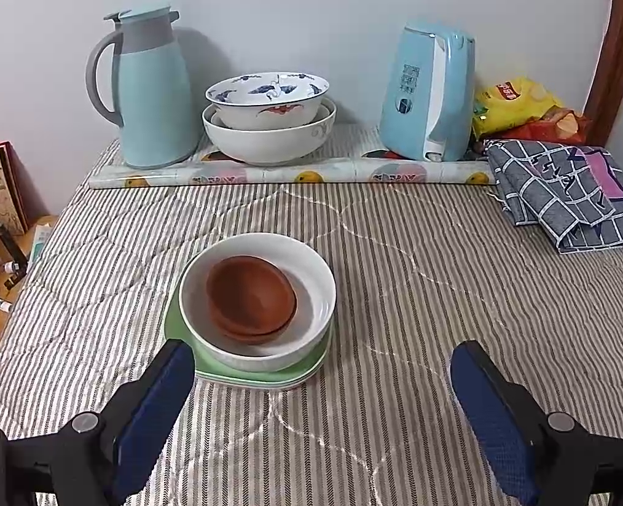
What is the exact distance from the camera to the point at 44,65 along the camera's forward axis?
0.512 metres

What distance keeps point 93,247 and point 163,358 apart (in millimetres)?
401

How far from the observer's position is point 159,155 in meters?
0.526

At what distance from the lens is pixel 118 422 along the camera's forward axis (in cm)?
7.4

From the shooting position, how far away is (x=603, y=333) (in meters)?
0.333

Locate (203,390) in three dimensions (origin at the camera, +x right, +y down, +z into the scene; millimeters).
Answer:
(-93, 119, 301)

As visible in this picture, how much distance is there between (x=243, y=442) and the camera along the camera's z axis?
0.890 ft

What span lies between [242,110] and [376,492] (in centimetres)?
44.8

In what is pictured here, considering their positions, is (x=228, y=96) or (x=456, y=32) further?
(x=228, y=96)

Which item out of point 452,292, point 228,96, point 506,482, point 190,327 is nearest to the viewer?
point 506,482

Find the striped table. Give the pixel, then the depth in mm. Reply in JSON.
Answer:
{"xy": [391, 432], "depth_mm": 279}

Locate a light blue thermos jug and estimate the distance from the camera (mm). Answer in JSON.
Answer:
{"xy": [151, 88], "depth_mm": 461}

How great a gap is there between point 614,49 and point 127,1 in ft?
3.030

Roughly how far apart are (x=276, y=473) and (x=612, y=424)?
1.068 feet

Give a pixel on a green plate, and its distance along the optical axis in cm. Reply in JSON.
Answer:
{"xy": [255, 376], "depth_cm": 27.4}

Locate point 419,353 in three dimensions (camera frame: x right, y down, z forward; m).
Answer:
(0.099, 0.094, 0.332)

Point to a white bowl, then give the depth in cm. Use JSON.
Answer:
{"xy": [314, 303], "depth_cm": 30.9}

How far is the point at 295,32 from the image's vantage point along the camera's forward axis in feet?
1.778

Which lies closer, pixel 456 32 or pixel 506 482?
pixel 506 482

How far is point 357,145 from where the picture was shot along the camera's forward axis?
59.4cm

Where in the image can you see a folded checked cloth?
[569, 198]

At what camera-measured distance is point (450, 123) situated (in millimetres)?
451
